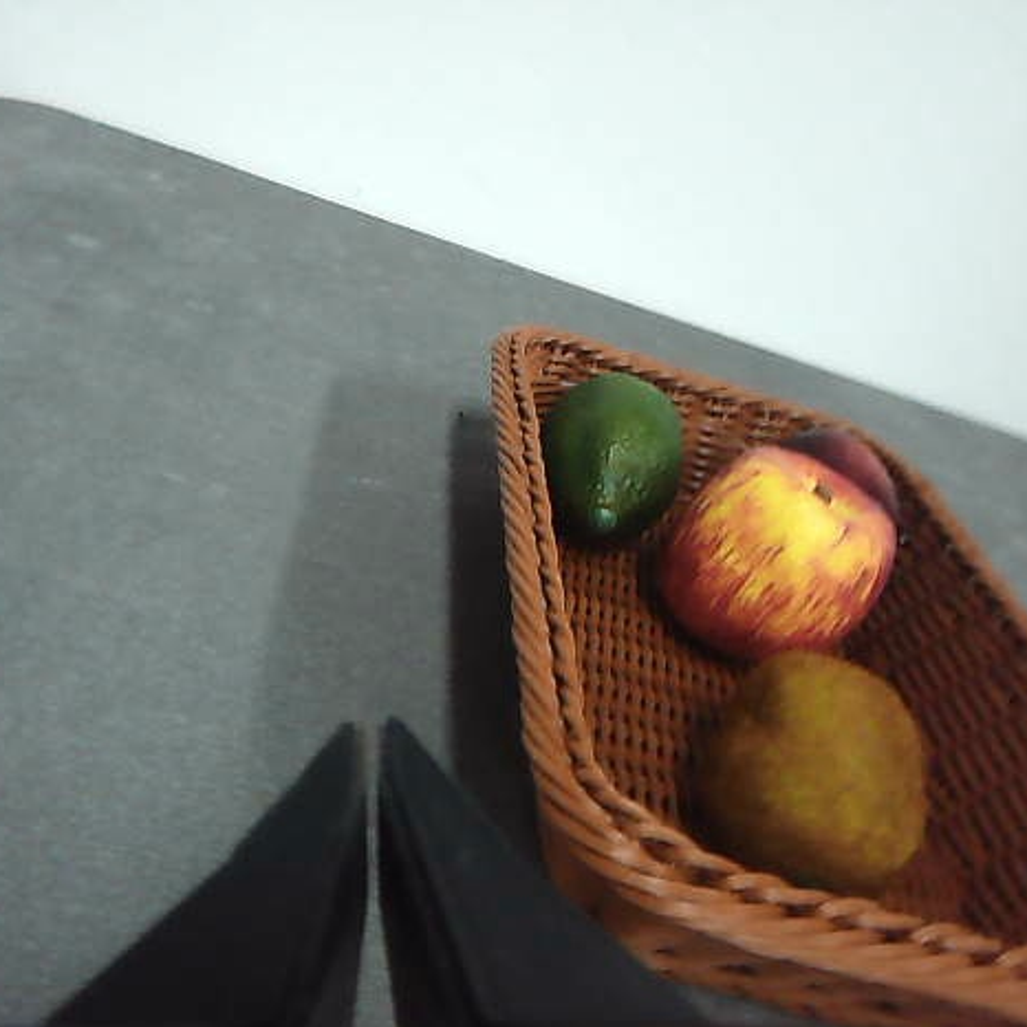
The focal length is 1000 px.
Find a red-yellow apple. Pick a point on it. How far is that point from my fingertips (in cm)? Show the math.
Where the fingertips would meet: at (381, 750), depth ≈ 12.3 cm
Red-yellow apple: at (776, 549), depth ≈ 32.5 cm
Ahead = object depth - fingertip depth = 32.5 - 12.3 = 20.2 cm
Right of the fingertips ≈ 13.0 cm
Down from the fingertips ≈ -1.7 cm
Total distance = √(ahead² + right² + down²) = √(20.2² + 13.0² + (-1.7)²) = 24.1 cm
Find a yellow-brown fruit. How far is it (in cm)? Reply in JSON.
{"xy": [814, 770], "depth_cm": 25.7}
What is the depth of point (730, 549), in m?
0.333
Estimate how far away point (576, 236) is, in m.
0.706
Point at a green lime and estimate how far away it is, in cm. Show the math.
Position in the image: (615, 452)
Edge pixels: (613, 373), (613, 547)
Size in the image = 547 - 373 = 174 px
Real size ≈ 7.0 cm
Depth = focal length · real size / size in the image = 1000 · 7.0 / 174 = 40.2 cm
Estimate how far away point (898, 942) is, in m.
0.208
